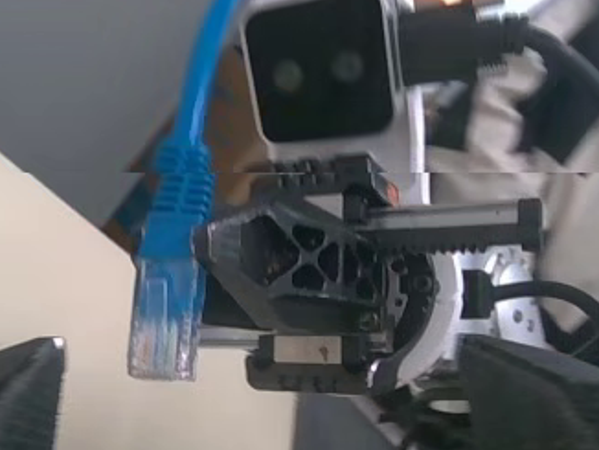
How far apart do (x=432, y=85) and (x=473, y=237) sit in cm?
4.9

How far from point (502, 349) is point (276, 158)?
0.14m

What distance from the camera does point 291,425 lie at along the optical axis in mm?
601

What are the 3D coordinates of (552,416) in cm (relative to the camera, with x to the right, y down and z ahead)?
(2.7, 2.1, 8.0)

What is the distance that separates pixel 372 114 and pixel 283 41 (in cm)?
3.2

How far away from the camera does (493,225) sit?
18.4 centimetres

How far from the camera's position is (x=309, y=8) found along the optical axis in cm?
20.1

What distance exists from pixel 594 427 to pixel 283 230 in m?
0.08

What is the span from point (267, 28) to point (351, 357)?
0.09 m

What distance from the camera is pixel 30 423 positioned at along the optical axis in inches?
3.15

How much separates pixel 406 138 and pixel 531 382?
13.5cm

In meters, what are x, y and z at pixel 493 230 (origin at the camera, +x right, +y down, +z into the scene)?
(0.047, 0.002, 0.185)

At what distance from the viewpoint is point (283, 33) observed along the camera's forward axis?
20.6 cm

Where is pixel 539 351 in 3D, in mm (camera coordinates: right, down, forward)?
(32, 17, 100)

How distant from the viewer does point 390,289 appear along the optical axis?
0.627 ft

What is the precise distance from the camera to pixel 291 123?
217 mm

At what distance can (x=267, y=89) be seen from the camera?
0.701ft

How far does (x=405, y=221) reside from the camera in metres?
0.19
